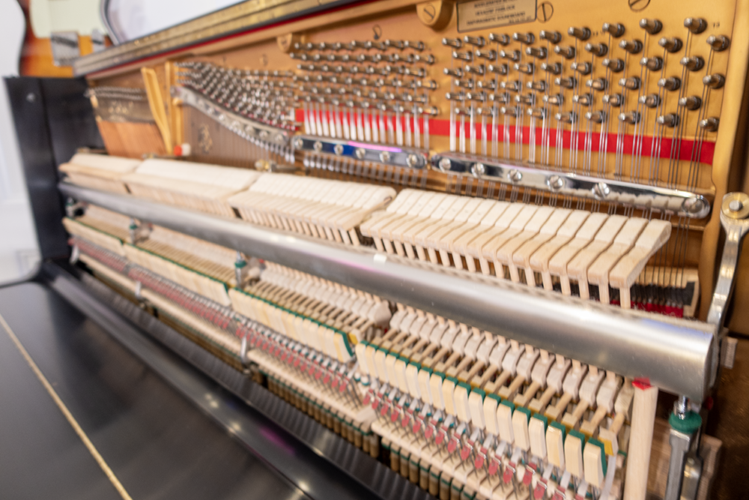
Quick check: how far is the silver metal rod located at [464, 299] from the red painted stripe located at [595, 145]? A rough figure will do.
around 29 cm
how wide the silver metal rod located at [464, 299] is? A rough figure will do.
around 5 cm
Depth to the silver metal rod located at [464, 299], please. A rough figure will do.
around 73 cm
